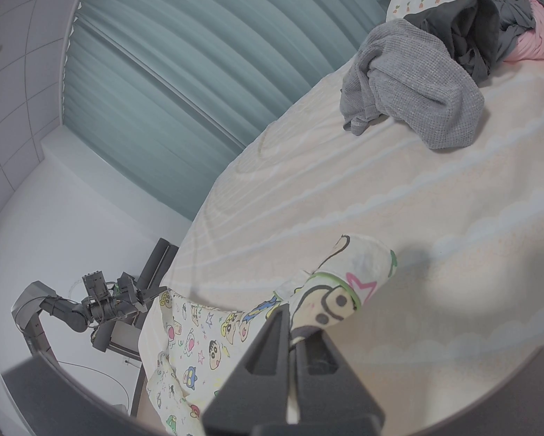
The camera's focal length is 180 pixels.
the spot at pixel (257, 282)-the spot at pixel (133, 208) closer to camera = the spot at pixel (257, 282)
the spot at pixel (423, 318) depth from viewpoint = 92 millimeters
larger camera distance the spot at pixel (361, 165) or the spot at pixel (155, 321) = the spot at pixel (155, 321)
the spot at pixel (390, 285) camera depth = 126 millimeters
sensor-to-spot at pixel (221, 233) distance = 563 millimeters
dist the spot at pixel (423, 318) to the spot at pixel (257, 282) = 226 millimeters
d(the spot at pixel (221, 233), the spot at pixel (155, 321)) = 580 millimeters
